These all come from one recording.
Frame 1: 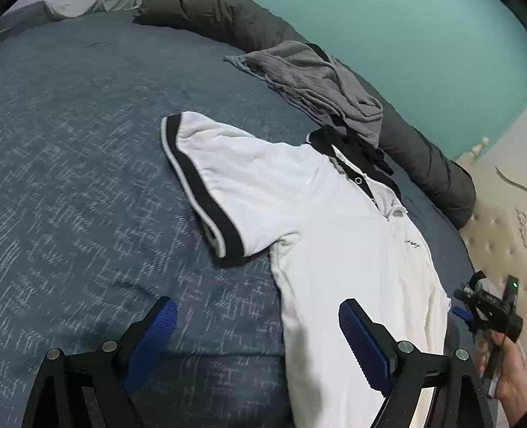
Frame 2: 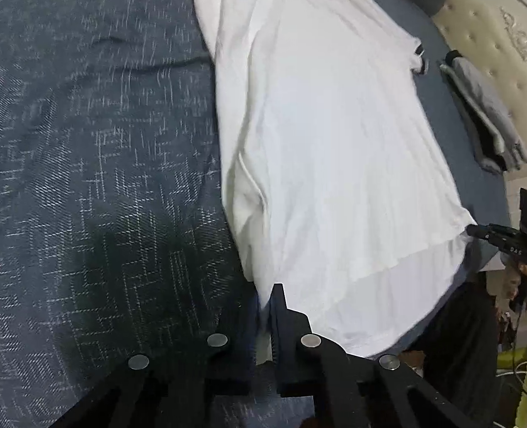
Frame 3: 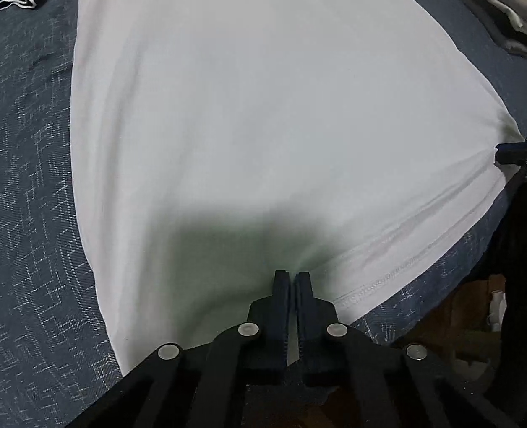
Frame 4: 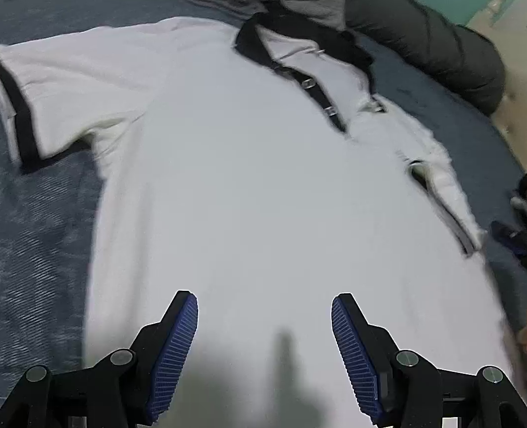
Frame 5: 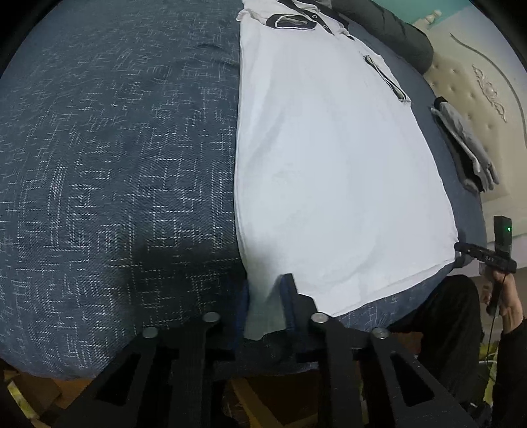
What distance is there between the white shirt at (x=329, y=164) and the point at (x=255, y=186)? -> around 7.5 cm
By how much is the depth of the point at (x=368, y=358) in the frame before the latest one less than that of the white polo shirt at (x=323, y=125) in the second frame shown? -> 13.0 cm
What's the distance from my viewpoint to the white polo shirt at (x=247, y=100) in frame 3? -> around 14.3 cm
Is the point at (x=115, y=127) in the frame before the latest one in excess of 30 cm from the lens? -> nope
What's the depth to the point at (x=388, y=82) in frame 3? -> around 17.3 cm
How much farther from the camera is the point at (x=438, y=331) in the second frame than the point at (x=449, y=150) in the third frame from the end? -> 16.6 cm
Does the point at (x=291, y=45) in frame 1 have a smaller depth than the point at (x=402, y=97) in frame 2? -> nope
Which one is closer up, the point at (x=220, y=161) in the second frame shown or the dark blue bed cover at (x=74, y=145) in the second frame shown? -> the dark blue bed cover at (x=74, y=145) in the second frame shown
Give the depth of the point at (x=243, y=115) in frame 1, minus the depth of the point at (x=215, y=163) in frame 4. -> 10.1 cm
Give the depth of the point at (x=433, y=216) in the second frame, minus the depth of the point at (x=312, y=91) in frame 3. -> 12.9 cm
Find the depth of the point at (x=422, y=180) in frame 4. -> around 31.1 cm
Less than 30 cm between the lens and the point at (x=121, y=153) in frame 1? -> yep
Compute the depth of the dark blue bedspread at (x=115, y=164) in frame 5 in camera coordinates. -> around 9.2 cm
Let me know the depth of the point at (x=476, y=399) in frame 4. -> around 5.4 cm
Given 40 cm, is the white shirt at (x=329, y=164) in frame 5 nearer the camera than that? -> yep
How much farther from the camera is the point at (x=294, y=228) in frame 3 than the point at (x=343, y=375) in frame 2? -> 7.5 cm
